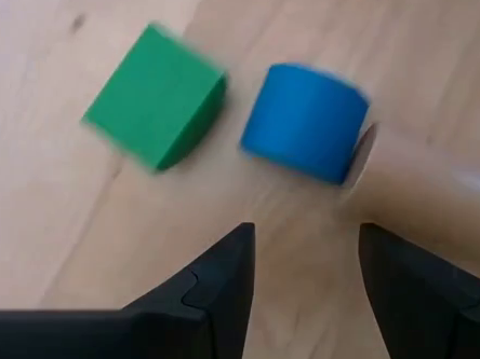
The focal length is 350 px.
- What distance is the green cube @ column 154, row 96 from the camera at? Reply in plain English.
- The camera is 10.6 cm from the green cube @ column 154, row 96.
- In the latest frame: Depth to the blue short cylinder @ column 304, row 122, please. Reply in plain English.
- Looks like 10.0 cm.
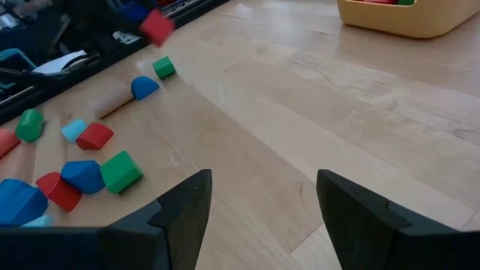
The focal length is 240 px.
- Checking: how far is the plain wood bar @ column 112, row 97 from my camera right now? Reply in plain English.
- The plain wood bar @ column 112, row 97 sits about 35.8 cm away.
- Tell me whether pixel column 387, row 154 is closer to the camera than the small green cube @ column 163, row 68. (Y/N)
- Y
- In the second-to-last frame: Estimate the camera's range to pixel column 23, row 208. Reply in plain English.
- It's roughly 13.4 cm from the lens.
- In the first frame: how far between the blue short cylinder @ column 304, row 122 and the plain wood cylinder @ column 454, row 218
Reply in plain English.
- approx 4.9 cm
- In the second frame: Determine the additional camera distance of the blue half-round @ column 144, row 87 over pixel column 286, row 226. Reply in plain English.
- Looks like 20.6 cm.
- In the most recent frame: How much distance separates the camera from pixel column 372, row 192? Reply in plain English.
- Maybe 8.2 cm.
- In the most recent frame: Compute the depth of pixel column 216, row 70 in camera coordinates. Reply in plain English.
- About 35.9 cm.
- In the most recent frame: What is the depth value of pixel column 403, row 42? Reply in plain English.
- Its depth is about 26.7 cm.
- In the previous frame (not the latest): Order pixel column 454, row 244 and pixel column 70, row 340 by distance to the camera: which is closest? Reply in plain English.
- Pixel column 70, row 340 is closer.
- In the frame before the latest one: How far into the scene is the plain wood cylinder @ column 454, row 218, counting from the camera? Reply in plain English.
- Its depth is about 8.9 cm.
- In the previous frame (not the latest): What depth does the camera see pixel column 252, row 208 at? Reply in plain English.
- 12.5 cm.
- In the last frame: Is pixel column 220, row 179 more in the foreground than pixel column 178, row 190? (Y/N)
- N
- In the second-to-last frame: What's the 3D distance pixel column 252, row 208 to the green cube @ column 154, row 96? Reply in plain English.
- About 4.9 cm.
